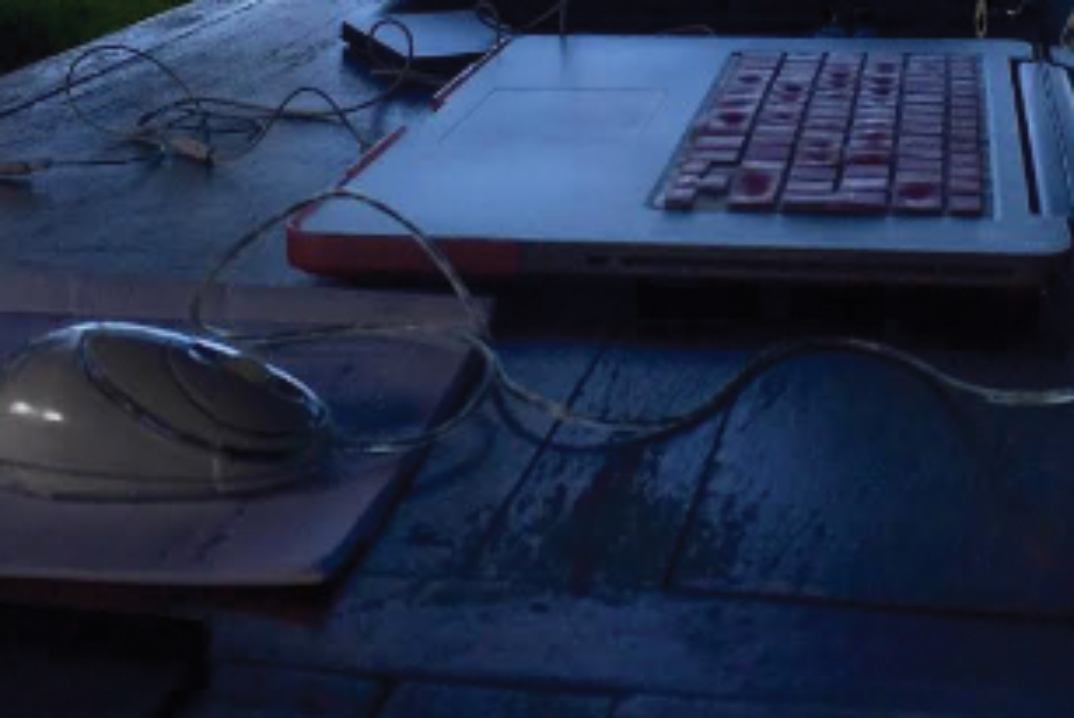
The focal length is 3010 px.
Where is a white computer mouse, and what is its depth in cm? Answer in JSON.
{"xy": [145, 418], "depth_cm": 78.6}
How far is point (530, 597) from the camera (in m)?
0.761
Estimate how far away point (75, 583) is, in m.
0.744
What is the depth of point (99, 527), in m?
0.765
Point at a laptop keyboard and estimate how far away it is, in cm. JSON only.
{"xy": [837, 138], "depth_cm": 103.4}
